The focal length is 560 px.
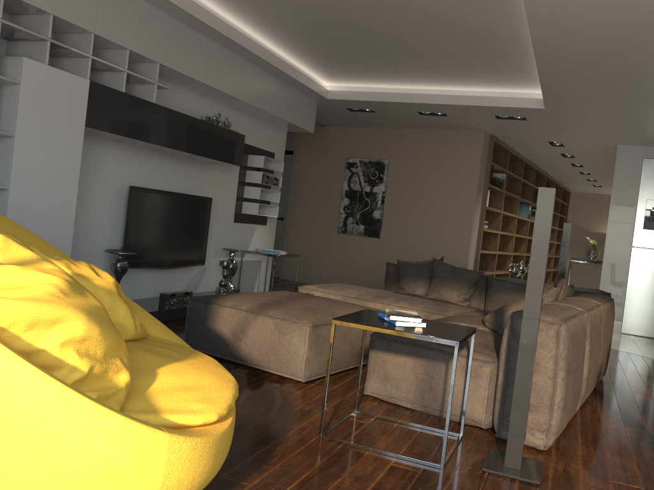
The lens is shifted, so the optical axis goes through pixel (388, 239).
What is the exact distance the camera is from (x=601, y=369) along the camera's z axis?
13.4ft

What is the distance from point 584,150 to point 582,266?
20.7 feet

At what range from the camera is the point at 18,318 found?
1320 millimetres

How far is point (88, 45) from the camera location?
3847mm

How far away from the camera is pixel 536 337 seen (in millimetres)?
2464

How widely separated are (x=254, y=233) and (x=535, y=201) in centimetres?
644

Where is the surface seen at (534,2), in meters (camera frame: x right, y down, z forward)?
(0.90, -1.46, 3.47)

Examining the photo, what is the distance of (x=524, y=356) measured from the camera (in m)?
2.48

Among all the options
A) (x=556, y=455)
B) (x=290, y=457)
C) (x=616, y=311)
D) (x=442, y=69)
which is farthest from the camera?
(x=616, y=311)

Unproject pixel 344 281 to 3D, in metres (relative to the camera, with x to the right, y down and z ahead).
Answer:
(-0.68, 0.64, 8.58)

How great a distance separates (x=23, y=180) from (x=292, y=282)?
5483mm

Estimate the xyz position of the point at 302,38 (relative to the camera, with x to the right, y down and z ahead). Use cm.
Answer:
(-81, -189, 528)

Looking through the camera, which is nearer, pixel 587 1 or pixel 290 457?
pixel 290 457

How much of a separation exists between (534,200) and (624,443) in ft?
28.2

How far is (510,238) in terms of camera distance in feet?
31.5

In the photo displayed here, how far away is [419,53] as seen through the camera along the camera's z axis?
5312 mm

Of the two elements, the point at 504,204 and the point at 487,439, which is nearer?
the point at 487,439

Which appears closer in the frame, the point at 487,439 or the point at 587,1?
the point at 487,439

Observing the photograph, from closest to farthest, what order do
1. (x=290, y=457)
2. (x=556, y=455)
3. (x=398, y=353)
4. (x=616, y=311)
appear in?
(x=290, y=457) < (x=556, y=455) < (x=398, y=353) < (x=616, y=311)

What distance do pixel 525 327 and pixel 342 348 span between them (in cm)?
152

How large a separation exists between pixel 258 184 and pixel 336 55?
1.79 metres

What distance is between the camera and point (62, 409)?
1.25 metres

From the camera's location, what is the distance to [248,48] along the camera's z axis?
5190 mm
